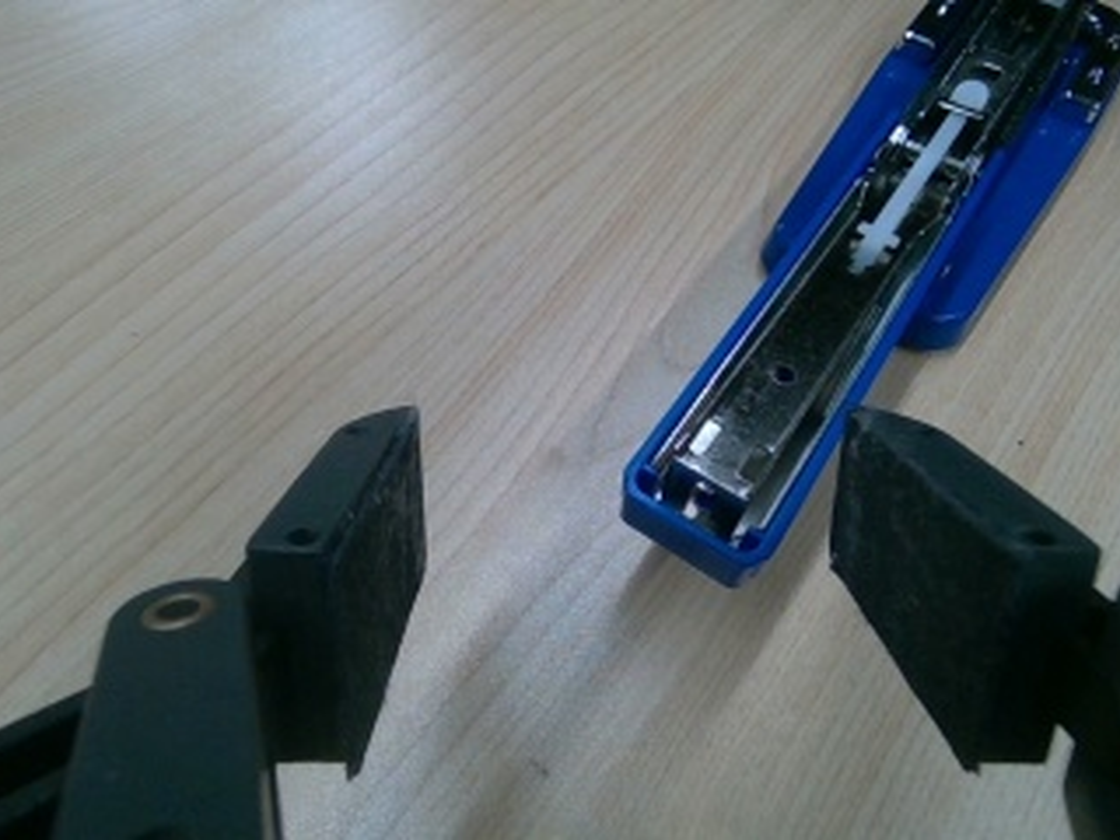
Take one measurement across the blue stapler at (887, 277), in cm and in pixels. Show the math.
True size ~ 4.9 cm
Endpoints: (786, 213), (969, 330)
Size in the image = sqrt((969 - 786)**2 + (330 - 213)**2) = 217 px
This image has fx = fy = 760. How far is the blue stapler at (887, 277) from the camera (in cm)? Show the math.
Depth = focal length * true size / size in the image = 760 * 4.9 / 217 = 17.2 cm
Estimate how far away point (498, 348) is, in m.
0.174
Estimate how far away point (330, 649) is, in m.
0.070
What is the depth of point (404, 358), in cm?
17.3
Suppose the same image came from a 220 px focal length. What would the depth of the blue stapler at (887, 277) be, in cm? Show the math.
Depth = focal length * true size / size in the image = 220 * 4.9 / 217 = 5.0 cm
